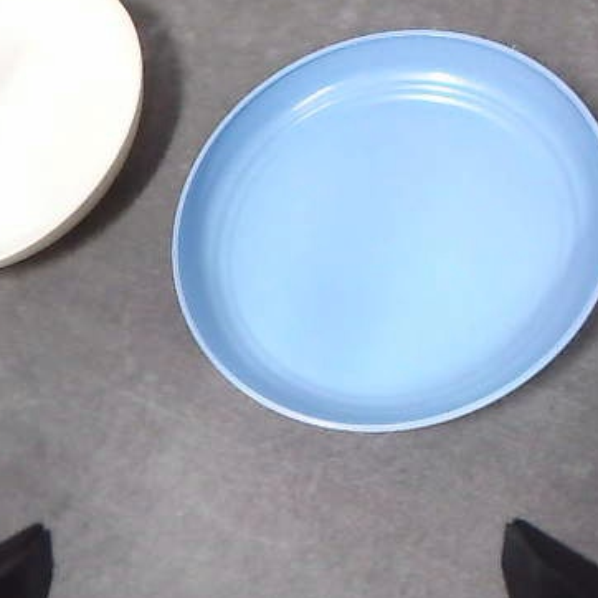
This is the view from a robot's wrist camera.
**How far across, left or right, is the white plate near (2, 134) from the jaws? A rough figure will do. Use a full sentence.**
To line the gripper up with the white plate near (2, 134), it needs to move 6 inches left.

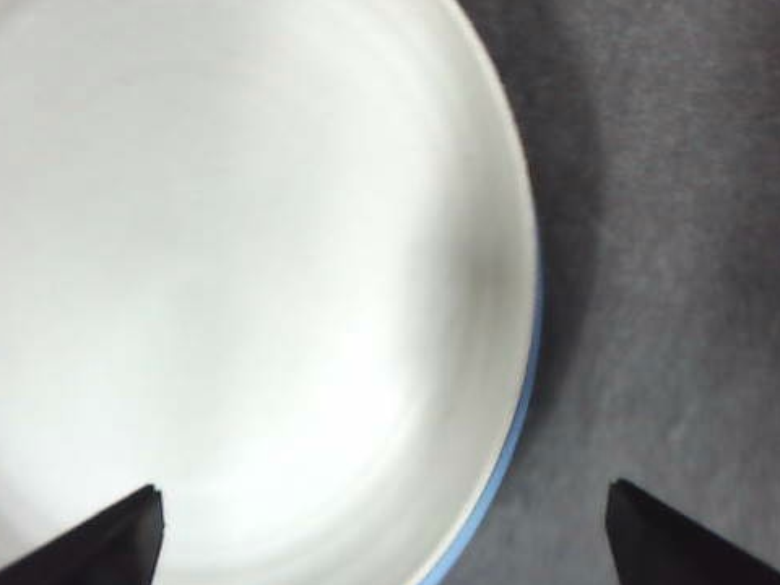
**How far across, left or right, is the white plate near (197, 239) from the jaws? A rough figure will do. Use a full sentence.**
To line the gripper up with the white plate near (197, 239), it needs to move 2 inches left.

